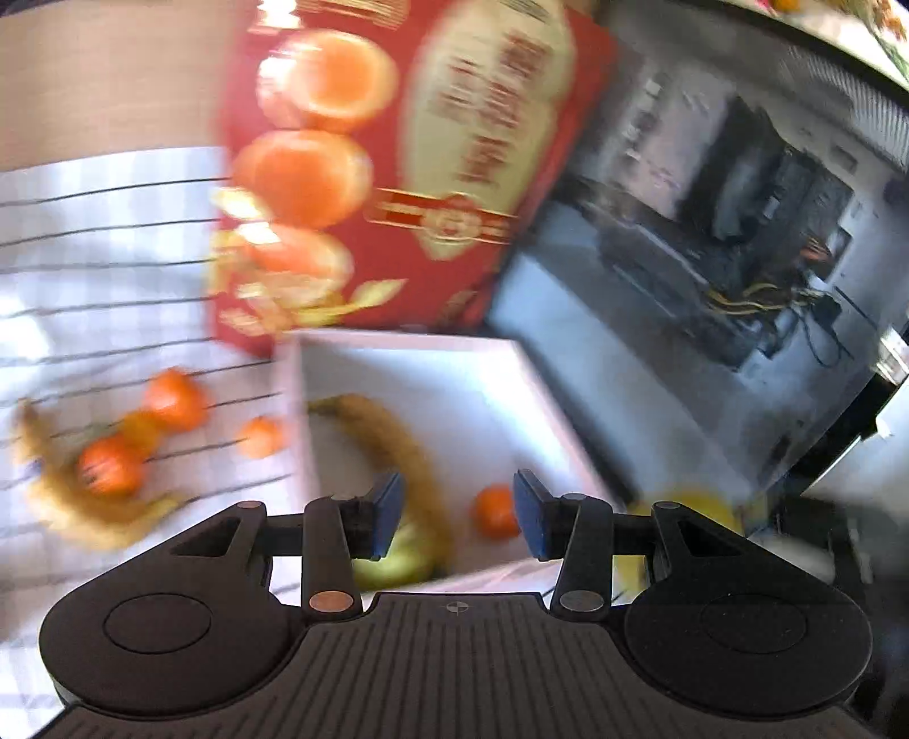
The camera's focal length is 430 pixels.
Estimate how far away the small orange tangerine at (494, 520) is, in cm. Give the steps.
Actual size ~ 4.1 cm
Edges: (487, 486), (499, 541)
Size in the image = sqrt((499 - 487)**2 + (541 - 486)**2) = 56 px
Distance = focal length * actual size / size in the image = 430 * 4.1 / 56 = 31.5 cm
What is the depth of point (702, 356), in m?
0.380
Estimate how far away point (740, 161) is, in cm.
24.3
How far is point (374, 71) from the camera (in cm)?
21.5
